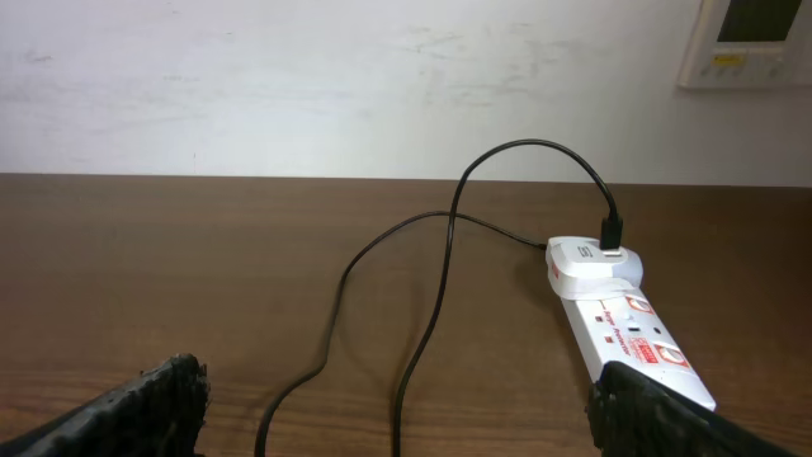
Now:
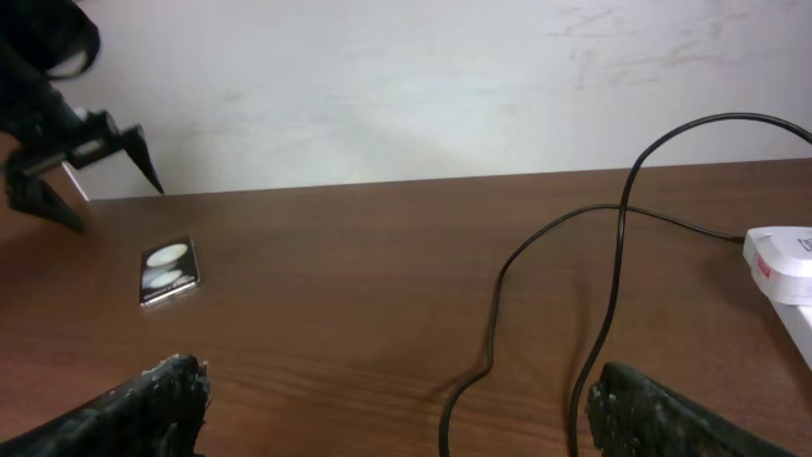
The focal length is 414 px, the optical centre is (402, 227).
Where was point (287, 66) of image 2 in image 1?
[116, 34]
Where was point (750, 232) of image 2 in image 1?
[550, 241]
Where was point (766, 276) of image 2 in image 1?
[556, 276]
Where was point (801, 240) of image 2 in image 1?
[579, 247]
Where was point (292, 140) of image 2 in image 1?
[121, 120]
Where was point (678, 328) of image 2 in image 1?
[492, 322]
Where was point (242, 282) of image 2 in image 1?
[38, 284]
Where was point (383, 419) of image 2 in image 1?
[205, 431]
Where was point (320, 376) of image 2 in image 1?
hidden
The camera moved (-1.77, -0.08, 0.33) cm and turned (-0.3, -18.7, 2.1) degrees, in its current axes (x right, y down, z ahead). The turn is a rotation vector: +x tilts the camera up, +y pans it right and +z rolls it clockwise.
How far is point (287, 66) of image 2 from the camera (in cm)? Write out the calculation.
Same point in image 1: (116, 34)
Lens distortion: small
With the camera's turn undone = (116, 34) rotated by (0.3, 18.7, -2.1) degrees = (278, 67)
Shift in x = 278 − 287 = -9 px, too small to triangulate
Depth ≈ 63.3 cm
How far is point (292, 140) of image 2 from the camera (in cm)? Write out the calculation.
Same point in image 1: (121, 120)
Lens distortion: small
With the camera's turn undone = (121, 120) rotated by (0.3, 18.7, -2.1) degrees = (284, 140)
Shift in x = 284 − 292 = -8 px, too small to triangulate
Depth ≈ 69.8 cm
